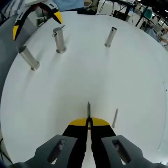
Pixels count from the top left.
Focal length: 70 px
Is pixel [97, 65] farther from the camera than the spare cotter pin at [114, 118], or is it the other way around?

Pixel [97, 65] is farther.

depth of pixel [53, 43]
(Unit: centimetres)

About 18.0 centimetres from the camera.

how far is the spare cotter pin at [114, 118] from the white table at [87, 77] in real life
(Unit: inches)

roughly 4.0 inches

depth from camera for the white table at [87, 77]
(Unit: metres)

That's 0.150 metres.

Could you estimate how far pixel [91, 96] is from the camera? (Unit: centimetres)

It's 13.7 centimetres away.

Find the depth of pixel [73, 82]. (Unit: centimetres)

14.5 centimetres from the camera.

